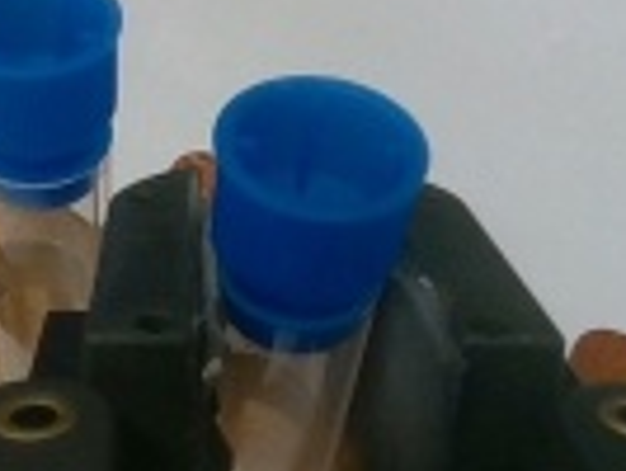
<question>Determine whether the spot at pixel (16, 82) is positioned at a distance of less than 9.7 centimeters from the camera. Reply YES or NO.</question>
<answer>YES</answer>
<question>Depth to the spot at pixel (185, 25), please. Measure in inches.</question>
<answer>The depth is 11.5 inches.</answer>
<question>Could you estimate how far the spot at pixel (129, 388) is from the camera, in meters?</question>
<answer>About 0.072 meters.</answer>
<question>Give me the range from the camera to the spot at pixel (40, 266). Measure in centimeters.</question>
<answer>Depth: 8.8 centimeters.</answer>
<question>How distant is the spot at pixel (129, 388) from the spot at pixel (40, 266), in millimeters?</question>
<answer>My estimate is 21 millimeters.</answer>
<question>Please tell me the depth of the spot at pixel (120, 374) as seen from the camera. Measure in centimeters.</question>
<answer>Looks like 7.2 centimeters.</answer>
